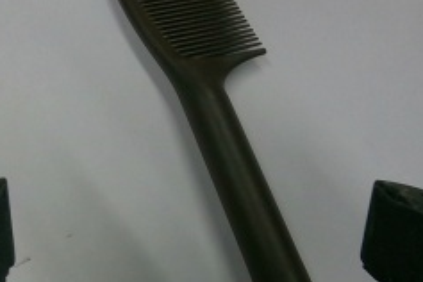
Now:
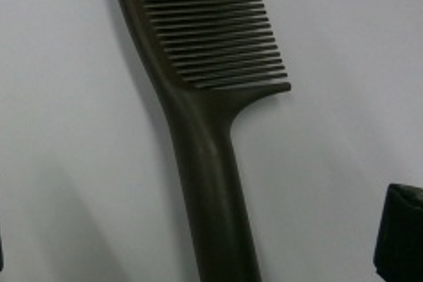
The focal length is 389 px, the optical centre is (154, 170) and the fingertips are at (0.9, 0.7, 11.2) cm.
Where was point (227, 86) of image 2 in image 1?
[214, 55]
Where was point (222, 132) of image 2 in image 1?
[217, 85]
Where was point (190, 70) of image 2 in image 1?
[183, 45]
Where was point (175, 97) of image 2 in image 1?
[175, 65]
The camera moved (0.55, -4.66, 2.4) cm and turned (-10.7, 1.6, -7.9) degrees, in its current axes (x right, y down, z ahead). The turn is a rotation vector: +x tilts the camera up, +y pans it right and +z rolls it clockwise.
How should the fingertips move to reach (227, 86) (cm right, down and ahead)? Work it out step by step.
Match in image 1: (214, 55)
Lens distortion: small
With the camera's turn undone = (214, 55) rotated by (10.7, -1.6, 7.9) degrees = (229, -19)
Parallax in y = -19 - 86 = -105 px
Pixels from centre = -19 - 170 = -189 px
Depth = (focal length × move down - pixels from centre × move ahead) / parallax = (389 × (-4.66) - (-189) × 2.4) / (-105) = (-1812.74 - (-453.6)) / (-105) = -1359.14 / (-105) = 12.9 cm
Right of the camera = (x - centre x) × depth / focal length = (227 - 154) × 12.9 / 389 = 2.4 cm
Down from the camera = (y - centre y) × depth / focal length = (86 - 170) × 12.9 / 389 = -2.8 cm
From the fingertips = (right, down, depth) - fingertips = (2.4, -2.8, 12.9) - (0.9, 0.7, 11.2) = (1.5, -3.5, 1.7) cm
Would closing now pinch that exact spot? no
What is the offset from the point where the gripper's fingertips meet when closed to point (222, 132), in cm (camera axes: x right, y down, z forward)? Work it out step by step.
Match in image 1: (217, 85)
Lens distortion: small
With the camera's turn undone = (217, 85) rotated by (10.7, -1.6, 7.9) degrees = (226, 15)
Parallax in y = 15 - 132 = -117 px
Pixels from centre = 15 - 170 = -155 px
Depth = (focal length × move down - pixels from centre × move ahead) / parallax = (389 × (-4.66) - (-155) × 2.4) / (-117) = (-1812.74 - (-372)) / (-117) = -1440.74 / (-117) = 12.3 cm
Right of the camera = (x - centre x) × depth / focal length = (222 - 154) × 12.3 / 389 = 2.2 cm
Down from the camera = (y - centre y) × depth / focal length = (132 - 170) × 12.3 / 389 = -1.2 cm
From the fingertips = (right, down, depth) - fingertips = (2.2, -1.2, 12.3) - (0.9, 0.7, 11.2) = (1.3, -1.9, 1.1) cm
Would closing now pinch that exact spot? no
